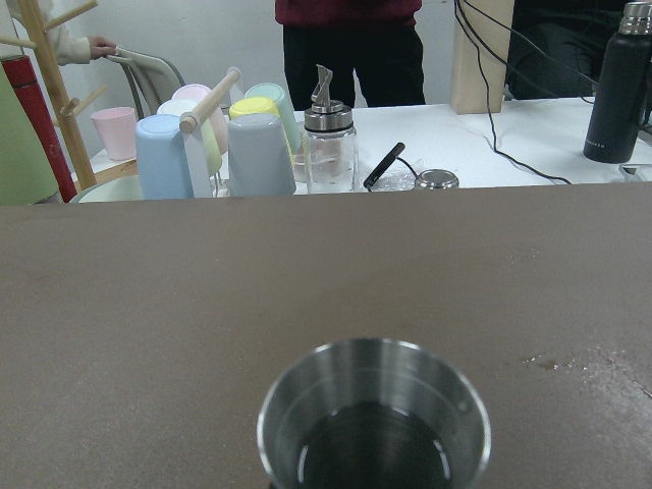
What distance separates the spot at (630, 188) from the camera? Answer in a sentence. The camera is separated from the spot at (630, 188) by 43.5 centimetres.
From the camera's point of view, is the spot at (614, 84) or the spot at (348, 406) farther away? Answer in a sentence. Of the two, the spot at (348, 406) and the spot at (614, 84), the farther is the spot at (614, 84).
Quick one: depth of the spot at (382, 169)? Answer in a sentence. The spot at (382, 169) appears at a camera distance of 68.9 centimetres.
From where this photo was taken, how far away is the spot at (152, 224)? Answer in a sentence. The estimated depth of the spot at (152, 224) from the camera is 42.9 centimetres.
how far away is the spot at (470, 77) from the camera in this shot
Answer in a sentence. The spot at (470, 77) appears at a camera distance of 97.0 centimetres.
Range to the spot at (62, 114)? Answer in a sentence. As far as I can tell, the spot at (62, 114) is 66.3 centimetres from the camera.
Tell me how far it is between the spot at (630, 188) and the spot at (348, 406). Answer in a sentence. Taking depth into account, the spot at (630, 188) and the spot at (348, 406) are 42.6 centimetres apart.
